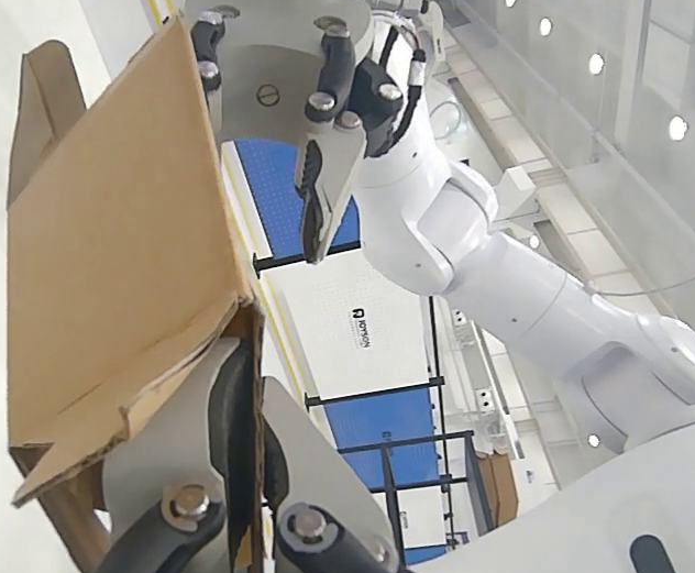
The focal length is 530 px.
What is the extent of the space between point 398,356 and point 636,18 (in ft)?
11.684

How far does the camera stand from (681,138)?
16.244 ft

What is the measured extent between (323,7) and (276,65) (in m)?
0.035

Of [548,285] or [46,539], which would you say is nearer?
[46,539]

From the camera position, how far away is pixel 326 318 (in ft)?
12.725

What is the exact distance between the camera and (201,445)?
91mm

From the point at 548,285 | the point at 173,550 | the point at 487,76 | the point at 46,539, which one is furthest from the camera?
the point at 487,76

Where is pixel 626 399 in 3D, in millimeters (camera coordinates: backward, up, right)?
(-539, -110, 268)

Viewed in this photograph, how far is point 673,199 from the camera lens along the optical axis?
17.012ft

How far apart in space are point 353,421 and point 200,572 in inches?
160.12

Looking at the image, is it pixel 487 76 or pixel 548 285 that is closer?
pixel 548 285

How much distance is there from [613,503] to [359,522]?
401mm

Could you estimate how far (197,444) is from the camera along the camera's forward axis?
0.091 m

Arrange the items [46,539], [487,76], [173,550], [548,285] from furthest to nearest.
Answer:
[487,76], [548,285], [46,539], [173,550]

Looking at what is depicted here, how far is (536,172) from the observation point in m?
6.391

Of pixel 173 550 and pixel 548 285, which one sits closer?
pixel 173 550

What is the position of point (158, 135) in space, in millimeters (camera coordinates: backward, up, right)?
(-139, 39, -49)

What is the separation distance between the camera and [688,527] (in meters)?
0.357

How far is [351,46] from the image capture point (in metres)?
0.188

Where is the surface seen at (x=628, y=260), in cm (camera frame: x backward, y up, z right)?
(-565.1, 22.9, 269.6)

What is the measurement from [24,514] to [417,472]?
3.341m

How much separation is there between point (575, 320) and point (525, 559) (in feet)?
0.753

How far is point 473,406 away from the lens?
4.856 m
